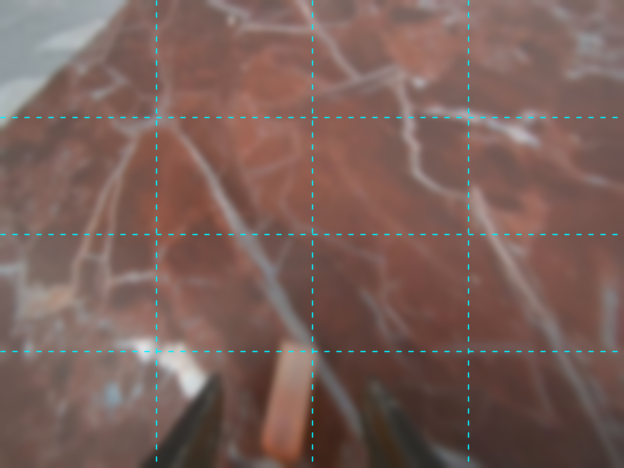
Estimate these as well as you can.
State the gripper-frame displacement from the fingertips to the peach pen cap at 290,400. right 0.1cm, down 1.5cm, forward 0.5cm
